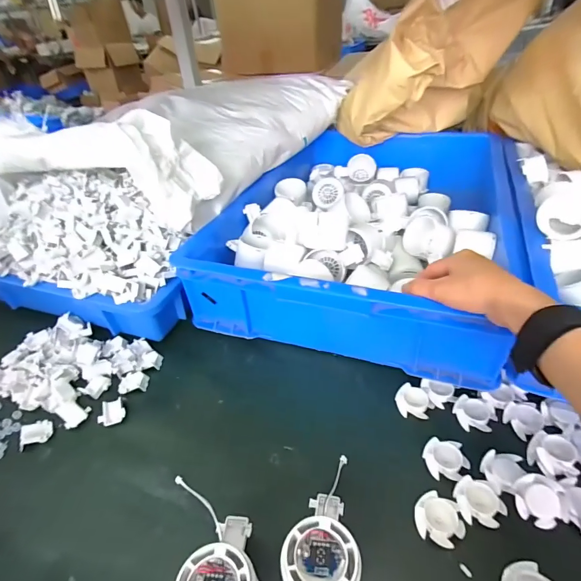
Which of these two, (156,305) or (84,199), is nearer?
(156,305)

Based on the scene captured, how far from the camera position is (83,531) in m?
0.338

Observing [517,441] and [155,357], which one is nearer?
[517,441]

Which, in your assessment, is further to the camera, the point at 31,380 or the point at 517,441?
the point at 31,380

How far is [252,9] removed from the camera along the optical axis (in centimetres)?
137.6

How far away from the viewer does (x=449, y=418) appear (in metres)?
0.405

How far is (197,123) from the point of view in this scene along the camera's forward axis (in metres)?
0.613

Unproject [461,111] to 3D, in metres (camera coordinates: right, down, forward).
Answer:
(0.366, -0.383, 0.794)

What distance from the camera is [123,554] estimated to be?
1.072 feet

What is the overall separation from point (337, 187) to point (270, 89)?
256 millimetres

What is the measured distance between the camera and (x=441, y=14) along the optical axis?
0.596m

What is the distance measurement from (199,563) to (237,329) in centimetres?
28.4

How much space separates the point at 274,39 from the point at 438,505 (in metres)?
1.615

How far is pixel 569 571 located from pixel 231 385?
0.358 metres

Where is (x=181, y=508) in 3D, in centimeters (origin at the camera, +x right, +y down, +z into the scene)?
(-10.4, 20.7, 35.3)

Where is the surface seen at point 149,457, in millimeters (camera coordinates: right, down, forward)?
(-149, 176, 392)

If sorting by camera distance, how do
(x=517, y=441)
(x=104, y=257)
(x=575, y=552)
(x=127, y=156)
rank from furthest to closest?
(x=104, y=257)
(x=127, y=156)
(x=517, y=441)
(x=575, y=552)

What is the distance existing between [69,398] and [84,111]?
156.6 cm

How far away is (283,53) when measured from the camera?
1.475 m

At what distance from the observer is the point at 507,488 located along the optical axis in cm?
33.9

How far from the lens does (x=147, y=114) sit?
0.503m

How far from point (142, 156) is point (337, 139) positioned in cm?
54.6

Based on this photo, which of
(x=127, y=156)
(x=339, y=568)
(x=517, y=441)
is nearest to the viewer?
(x=339, y=568)
